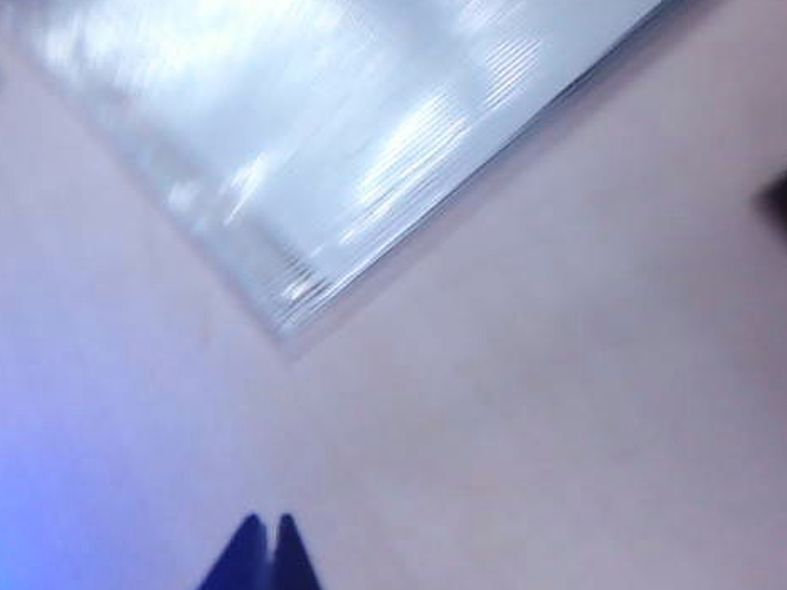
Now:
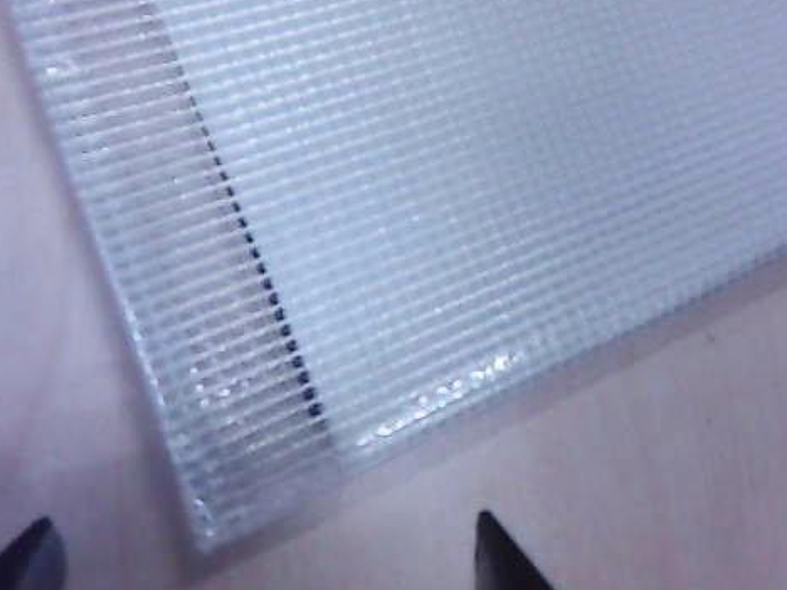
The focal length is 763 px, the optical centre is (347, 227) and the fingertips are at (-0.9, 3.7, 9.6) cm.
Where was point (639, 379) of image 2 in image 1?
[474, 221]
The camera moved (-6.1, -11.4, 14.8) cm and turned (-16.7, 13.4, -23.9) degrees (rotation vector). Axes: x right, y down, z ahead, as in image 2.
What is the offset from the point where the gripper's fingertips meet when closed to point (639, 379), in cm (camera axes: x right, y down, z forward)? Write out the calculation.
Same point in image 1: (474, 221)
Lens distortion: small
Corrected for the turn = (474, 221) rotated by (16.7, -13.4, 23.9) degrees = (338, 16)
Parallax in y = 16 - 379 = -363 px
Pixels from centre = 16 - 227 = -211 px
Depth = (focal length × move down - pixels from centre × move ahead) / parallax = (763 × (-11.4) - (-211) × 14.8) / (-363) = (-8698.2 - (-3122.8)) / (-363) = -5575.4 / (-363) = 15.4 cm
Right of the camera = (x - centre x) × depth / focal length = (639 - 347) × 15.4 / 763 = 5.9 cm
Down from the camera = (y - centre y) × depth / focal length = (379 - 227) × 15.4 / 763 = 3.1 cm
From the fingertips = (right, down, depth) - fingertips = (5.9, 3.1, 15.4) - (-0.9, 3.7, 9.6) = (6.8, -0.6, 5.8) cm
Would closing now pinch that exact spot? no
